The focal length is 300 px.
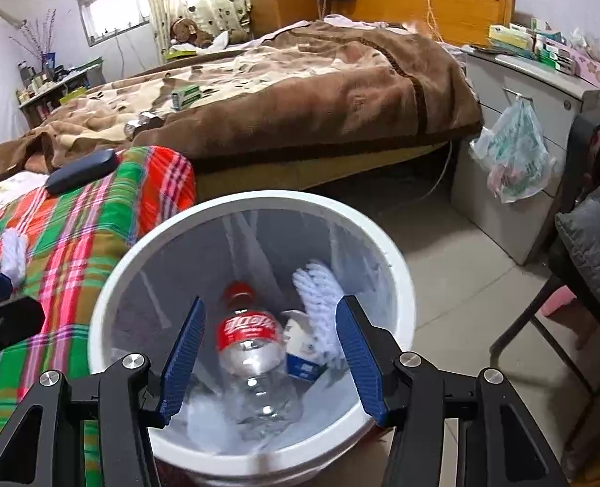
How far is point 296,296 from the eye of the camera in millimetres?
347

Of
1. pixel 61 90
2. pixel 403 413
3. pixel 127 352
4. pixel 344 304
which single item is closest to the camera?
pixel 403 413

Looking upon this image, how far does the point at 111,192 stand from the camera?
0.335m

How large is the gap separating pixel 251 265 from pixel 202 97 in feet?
2.503

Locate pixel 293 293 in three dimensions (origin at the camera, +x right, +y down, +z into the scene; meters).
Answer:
(-0.007, 0.058, 0.345)

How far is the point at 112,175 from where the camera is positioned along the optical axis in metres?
0.376

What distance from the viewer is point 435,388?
2.63 inches

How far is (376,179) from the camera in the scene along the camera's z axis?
3.755 feet

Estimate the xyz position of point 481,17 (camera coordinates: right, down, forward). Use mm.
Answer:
(743, -847, 741)

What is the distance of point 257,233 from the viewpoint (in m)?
0.302

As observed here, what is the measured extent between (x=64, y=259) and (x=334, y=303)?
27.8 centimetres

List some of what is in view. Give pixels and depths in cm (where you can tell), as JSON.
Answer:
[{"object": "white foam net sleeve", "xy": [318, 295]}, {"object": "clear cola bottle", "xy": [251, 343]}, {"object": "white trash bin", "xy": [396, 257], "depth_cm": 20.7}]

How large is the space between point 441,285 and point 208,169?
69.1cm

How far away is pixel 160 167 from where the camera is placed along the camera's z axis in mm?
478

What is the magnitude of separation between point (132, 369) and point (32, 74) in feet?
10.014

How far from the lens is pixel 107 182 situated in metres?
0.357

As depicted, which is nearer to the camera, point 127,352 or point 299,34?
point 127,352

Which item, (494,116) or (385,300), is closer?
(385,300)
